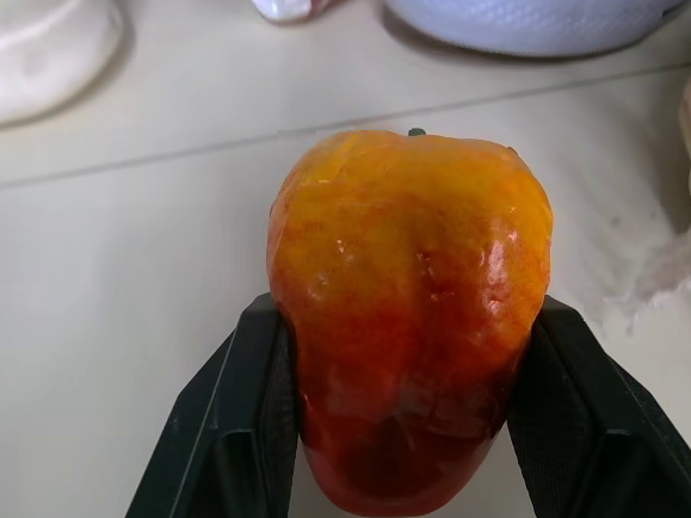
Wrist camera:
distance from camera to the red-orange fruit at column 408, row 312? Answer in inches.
Maybe 2.7 in.
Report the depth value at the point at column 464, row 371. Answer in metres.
About 0.070 m.
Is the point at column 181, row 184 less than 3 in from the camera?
no
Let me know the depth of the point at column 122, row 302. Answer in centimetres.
Somewhere near 12.9 cm.
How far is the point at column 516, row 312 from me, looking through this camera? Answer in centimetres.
The camera is 7.0 cm from the point at column 516, row 312.
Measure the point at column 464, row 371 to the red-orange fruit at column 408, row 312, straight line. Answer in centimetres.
1.3 cm or so.
